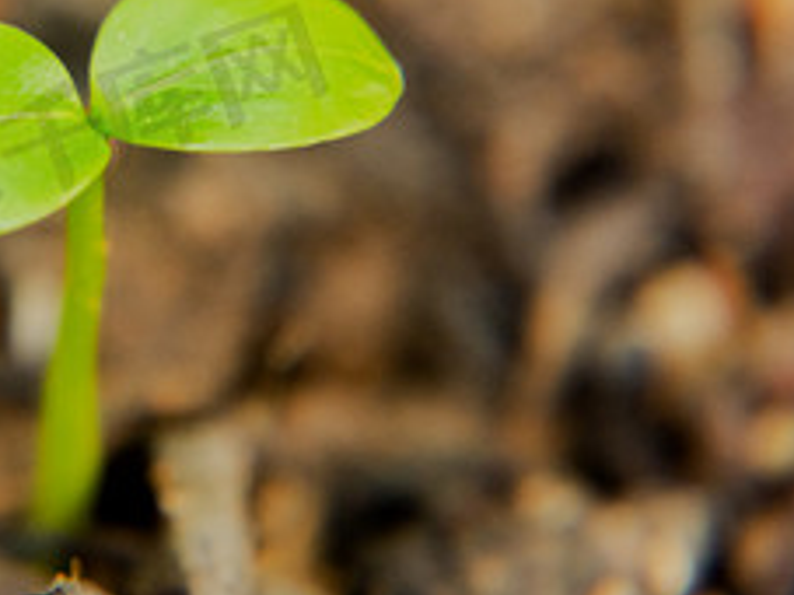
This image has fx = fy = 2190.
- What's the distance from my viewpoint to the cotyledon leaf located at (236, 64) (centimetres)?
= 8.2
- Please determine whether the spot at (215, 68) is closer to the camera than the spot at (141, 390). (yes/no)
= yes
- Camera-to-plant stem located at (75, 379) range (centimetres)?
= 9.5
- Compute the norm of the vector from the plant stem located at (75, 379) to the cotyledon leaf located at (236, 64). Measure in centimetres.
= 1.9
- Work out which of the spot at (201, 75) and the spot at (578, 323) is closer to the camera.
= spot at (201, 75)
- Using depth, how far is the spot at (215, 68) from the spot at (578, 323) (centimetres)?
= 4.1
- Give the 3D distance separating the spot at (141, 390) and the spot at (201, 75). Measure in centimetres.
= 3.3
